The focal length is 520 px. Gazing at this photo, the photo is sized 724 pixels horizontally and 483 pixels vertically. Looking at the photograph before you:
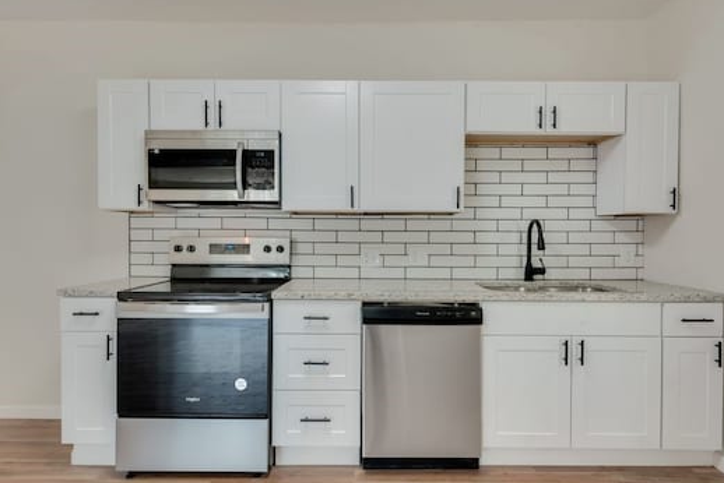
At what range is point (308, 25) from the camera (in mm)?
3369

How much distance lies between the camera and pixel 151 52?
3416mm

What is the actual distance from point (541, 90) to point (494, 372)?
160cm

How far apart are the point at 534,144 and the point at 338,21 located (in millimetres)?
1487

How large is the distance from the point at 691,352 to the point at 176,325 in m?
2.62

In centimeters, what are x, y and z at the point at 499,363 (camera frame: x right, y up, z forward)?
(72, -63, 267)

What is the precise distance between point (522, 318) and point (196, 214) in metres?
2.11

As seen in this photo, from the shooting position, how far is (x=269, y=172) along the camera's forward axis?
9.72 ft

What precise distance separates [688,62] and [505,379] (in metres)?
2.05

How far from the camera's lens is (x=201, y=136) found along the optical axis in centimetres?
298

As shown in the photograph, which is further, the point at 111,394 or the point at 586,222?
the point at 586,222

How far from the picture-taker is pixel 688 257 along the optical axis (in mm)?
2838

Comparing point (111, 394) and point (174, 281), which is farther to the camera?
point (174, 281)

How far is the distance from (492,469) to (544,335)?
751 mm

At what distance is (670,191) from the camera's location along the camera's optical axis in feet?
9.53

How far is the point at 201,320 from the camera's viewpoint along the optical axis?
2645 millimetres

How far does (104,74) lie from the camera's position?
3436 millimetres

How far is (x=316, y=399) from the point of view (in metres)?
2.70

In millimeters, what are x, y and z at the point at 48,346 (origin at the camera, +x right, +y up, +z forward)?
(-2074, -698, 3506)

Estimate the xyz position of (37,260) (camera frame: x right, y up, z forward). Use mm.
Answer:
(-2139, -123, 3490)

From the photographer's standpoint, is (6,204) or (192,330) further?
(6,204)
